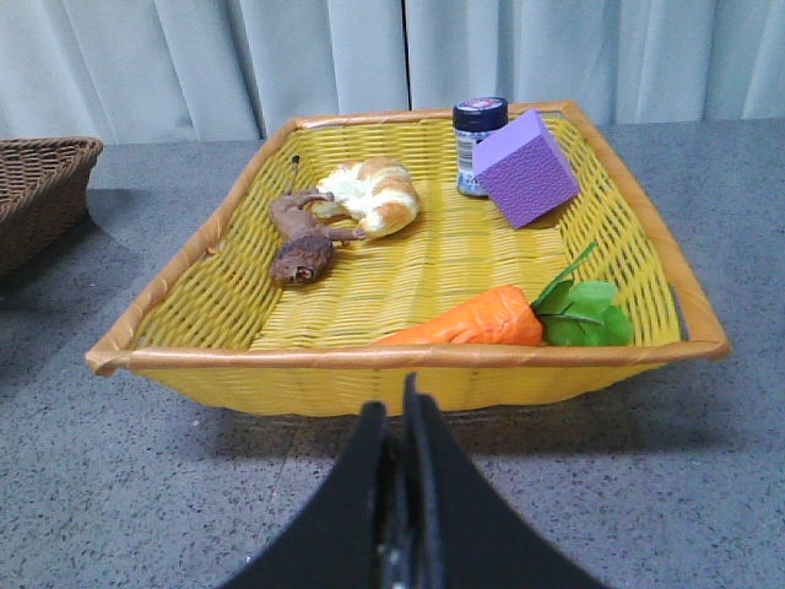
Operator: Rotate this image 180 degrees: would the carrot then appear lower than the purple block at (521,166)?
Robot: No
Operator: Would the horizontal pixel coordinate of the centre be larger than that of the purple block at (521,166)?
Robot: No
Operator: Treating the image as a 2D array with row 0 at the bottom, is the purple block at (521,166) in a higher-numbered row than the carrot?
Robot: Yes
